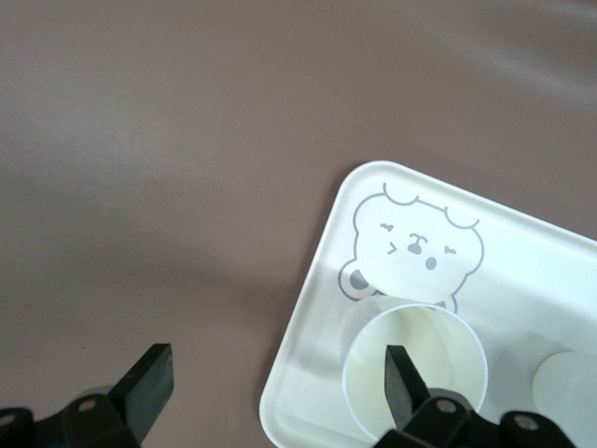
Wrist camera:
How far are the tips of the gripper jaws from the cup @ (444,349)? A rough figure will do. Don't use digits. Answer: Twelve centimetres.
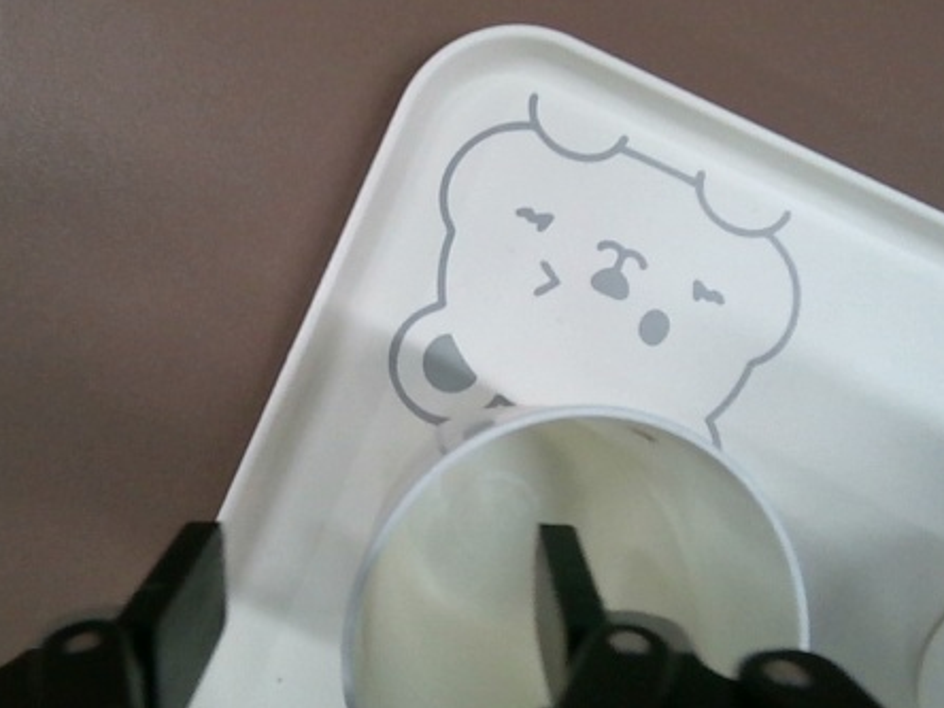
How far are the tips of the gripper jaws from the cup @ (685,545)? A rough figure will do. Don't use digits. Answer: Six centimetres.
